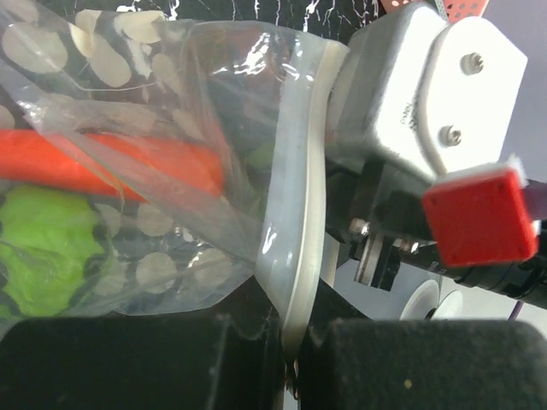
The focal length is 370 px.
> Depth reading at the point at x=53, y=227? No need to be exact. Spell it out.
Twenty-four centimetres
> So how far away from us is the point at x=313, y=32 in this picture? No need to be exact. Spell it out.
Thirty-nine centimetres
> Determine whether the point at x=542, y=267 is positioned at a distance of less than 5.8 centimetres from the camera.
No
